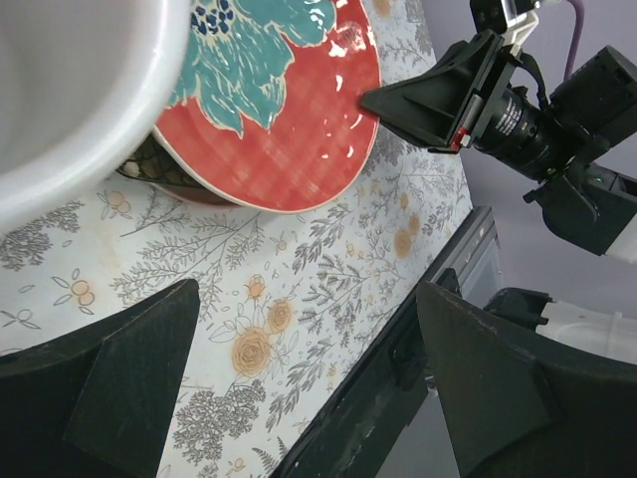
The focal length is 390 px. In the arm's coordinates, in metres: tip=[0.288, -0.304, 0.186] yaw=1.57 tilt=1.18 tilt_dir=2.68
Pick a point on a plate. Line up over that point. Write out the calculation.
Plate: pixel (264, 121)
Spot straight below the gripper: (129, 284)
Error right in the picture ≈ 0.063 m
Error up in the picture ≈ 0.115 m
Picture right, in the arm's axes = (cos(yaw), sin(yaw)) = (cos(1.57), sin(1.57)) = (0.001, 1.000)
Picture up, in the arm's axes = (-sin(yaw), cos(yaw)) = (-1.000, 0.001)
Move = error right × picture right + error up × picture up = 0.063 × (0.001, 1.000) + 0.115 × (-1.000, 0.001) = (-0.115, 0.063) m
Goal = tip + move = (0.288, -0.304) + (-0.115, 0.063) = (0.173, -0.241) m
Length of the move = √((-0.115)² + 0.063²) = 0.131 m
Lined up already (within 0.02 m)? 0.131 ≥ 0.02, so no
